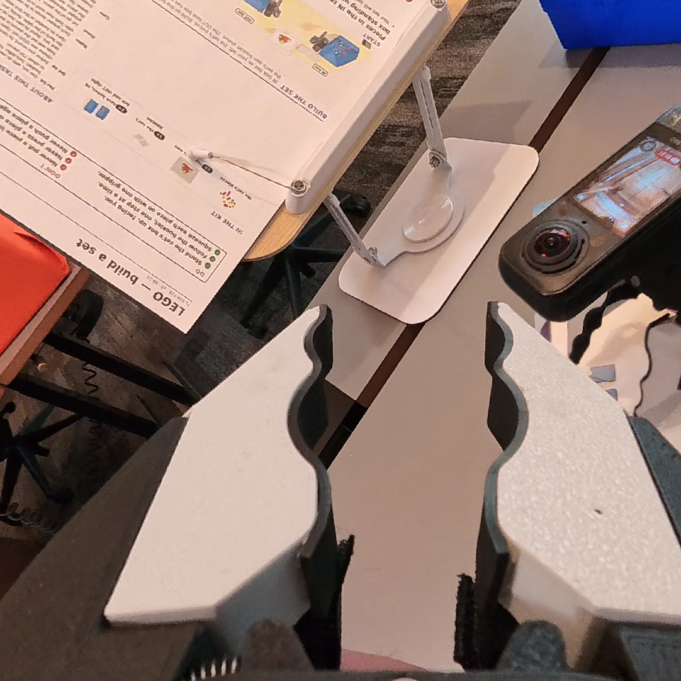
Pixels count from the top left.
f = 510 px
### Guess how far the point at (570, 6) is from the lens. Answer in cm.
~50.1 centimeters

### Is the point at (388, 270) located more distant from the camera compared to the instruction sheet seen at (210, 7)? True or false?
True

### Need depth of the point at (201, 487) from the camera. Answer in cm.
~8.1 centimeters

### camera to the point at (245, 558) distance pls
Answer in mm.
~69 millimeters

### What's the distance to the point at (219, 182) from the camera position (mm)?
~425 millimeters

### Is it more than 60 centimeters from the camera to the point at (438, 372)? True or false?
False

